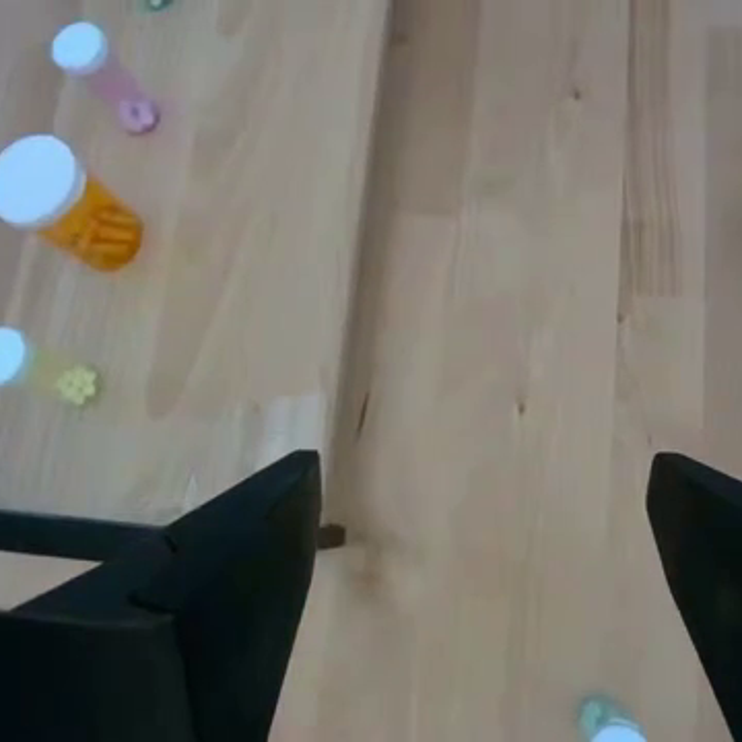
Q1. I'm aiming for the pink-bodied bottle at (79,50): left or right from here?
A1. Left.

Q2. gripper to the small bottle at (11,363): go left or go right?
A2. Left.

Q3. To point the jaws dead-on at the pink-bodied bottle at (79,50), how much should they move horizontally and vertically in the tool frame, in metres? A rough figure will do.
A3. Left: 0.18 metres and up: 0.10 metres.

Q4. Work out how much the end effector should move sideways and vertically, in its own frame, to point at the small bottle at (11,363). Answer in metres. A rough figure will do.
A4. Left: 0.19 metres and down: 0.04 metres.

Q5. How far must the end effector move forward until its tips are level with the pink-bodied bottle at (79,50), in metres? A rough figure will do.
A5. 0.27 metres.

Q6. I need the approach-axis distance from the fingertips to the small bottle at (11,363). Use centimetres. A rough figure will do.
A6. 18 centimetres.

